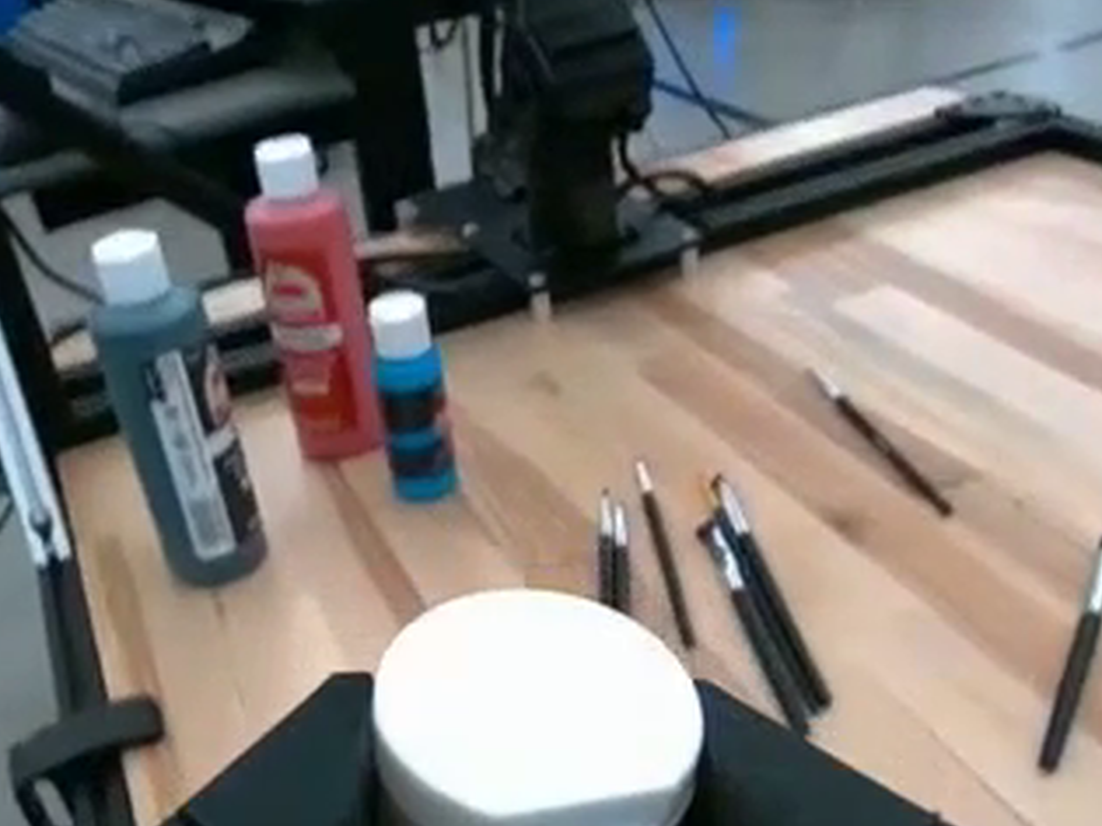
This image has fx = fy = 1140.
I need the width of the paint bottle located at (152, 330). Roughly is fine.
5cm.

how long is the paint bottle located at (152, 330) actually, not in the image
Roughly is fine.
16cm.

How far does the camera sit from the white cap located at (285, 155)? Roughly is fine.
53cm.

